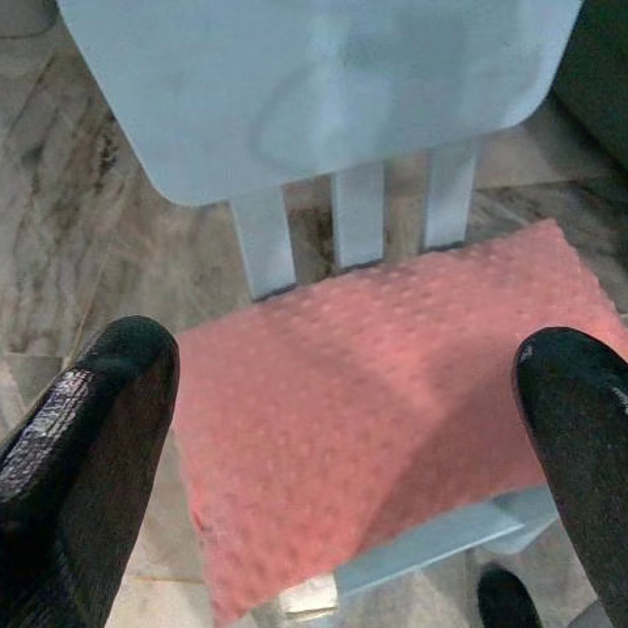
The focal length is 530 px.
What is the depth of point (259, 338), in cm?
46.2
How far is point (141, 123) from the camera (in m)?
0.350
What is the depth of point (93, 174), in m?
1.021
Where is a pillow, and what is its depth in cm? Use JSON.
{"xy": [397, 391], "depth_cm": 42.2}
